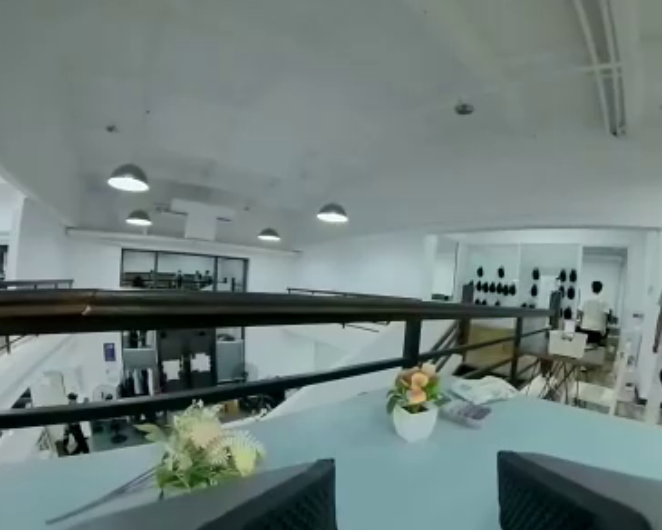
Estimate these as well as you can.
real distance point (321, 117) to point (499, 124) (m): 2.38
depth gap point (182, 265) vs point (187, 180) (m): 0.82
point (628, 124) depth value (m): 1.91
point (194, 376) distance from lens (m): 6.36
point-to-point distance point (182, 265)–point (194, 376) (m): 2.60
